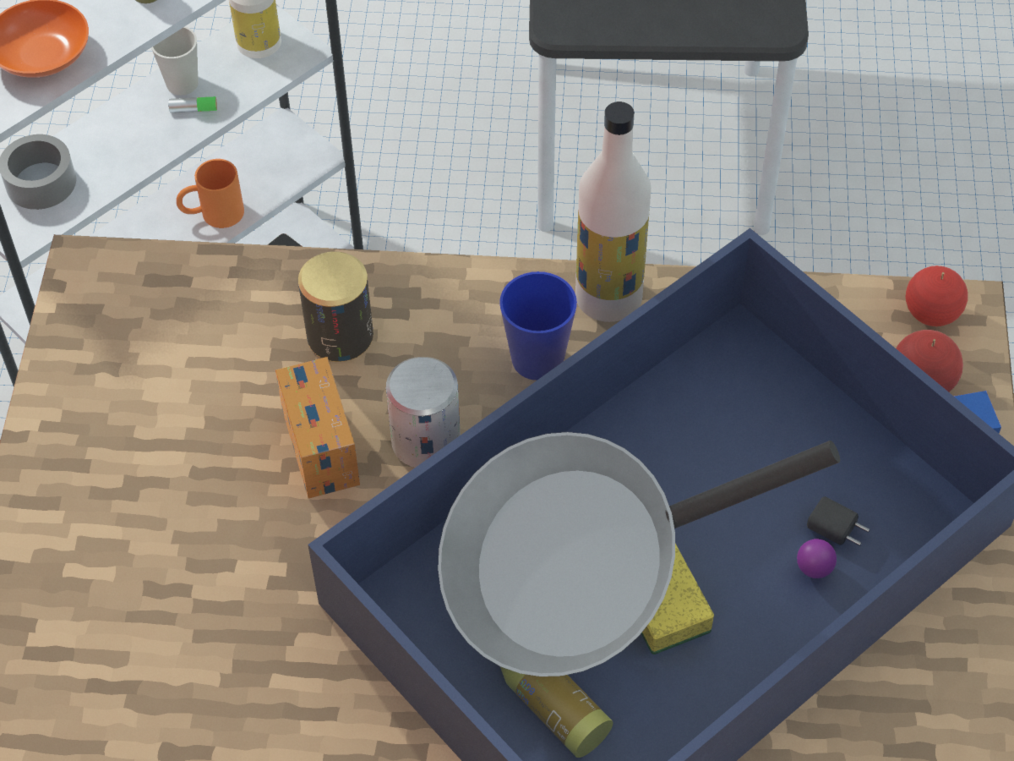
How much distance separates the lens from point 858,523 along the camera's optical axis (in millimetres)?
2005

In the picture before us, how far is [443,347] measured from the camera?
2158 millimetres

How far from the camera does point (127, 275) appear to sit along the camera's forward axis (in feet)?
7.281

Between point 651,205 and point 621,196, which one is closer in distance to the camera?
point 621,196

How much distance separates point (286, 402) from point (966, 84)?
6.581 feet

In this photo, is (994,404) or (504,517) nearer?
(504,517)

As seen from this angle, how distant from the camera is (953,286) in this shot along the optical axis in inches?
83.67

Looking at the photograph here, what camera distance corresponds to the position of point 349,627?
1.930m

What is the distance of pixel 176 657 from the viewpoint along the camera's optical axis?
6.369ft

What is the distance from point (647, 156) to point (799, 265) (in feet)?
1.168

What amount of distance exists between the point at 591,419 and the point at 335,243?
137.4 centimetres

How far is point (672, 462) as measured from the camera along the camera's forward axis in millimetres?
2065

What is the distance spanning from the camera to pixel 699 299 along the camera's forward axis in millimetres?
2103

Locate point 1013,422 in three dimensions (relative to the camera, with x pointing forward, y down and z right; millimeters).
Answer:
(2094, 45, 546)

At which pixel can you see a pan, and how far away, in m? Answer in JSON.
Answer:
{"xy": [574, 548], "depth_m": 1.898}

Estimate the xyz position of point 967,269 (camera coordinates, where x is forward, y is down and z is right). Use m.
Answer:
(3.359, -0.192, 0.797)

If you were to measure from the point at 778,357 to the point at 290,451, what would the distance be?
54.5cm

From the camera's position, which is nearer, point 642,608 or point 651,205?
point 642,608

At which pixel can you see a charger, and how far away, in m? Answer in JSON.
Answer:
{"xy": [834, 522], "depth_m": 1.996}
